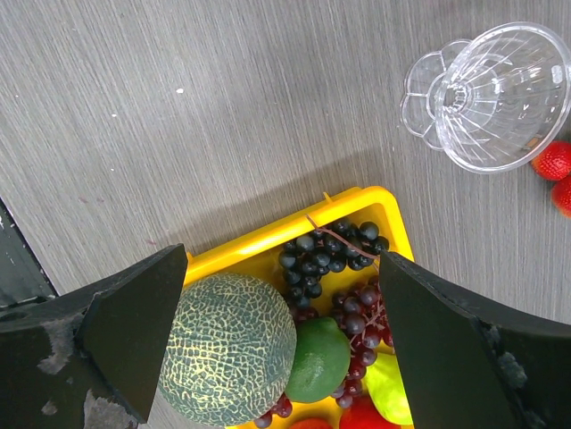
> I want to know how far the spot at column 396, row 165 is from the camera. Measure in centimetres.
35.1
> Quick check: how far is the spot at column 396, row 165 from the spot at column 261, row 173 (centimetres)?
13.5
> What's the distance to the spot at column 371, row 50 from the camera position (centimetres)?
30.8
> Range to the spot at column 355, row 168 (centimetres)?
34.7
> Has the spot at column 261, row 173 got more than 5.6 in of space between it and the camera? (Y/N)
Y
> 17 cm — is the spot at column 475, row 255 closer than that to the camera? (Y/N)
N
